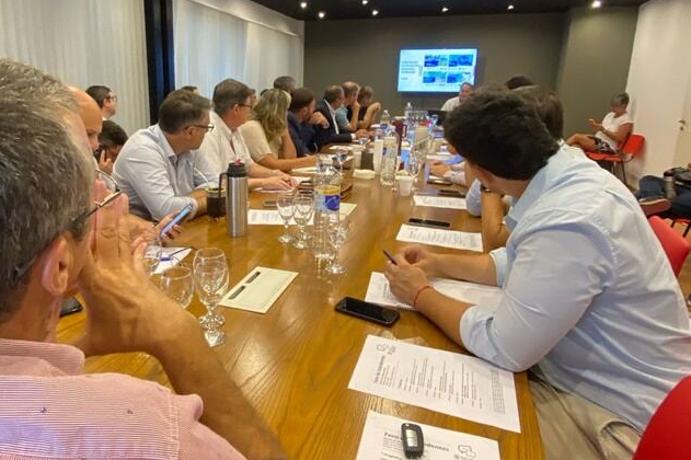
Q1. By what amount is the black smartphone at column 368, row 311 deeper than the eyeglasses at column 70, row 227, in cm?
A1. Approximately 49.0 cm.

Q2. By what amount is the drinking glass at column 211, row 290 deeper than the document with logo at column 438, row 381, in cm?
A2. Approximately 14.9 cm.

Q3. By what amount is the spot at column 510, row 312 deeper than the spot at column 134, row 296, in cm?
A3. Approximately 16.9 cm.

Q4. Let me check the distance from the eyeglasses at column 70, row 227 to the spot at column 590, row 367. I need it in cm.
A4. Approximately 90.1 cm.

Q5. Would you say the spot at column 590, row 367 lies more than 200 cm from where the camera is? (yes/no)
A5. no

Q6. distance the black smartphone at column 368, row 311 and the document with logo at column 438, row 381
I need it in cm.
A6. It's about 21.4 cm.

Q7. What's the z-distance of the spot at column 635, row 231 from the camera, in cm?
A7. About 96.5 cm from the camera.

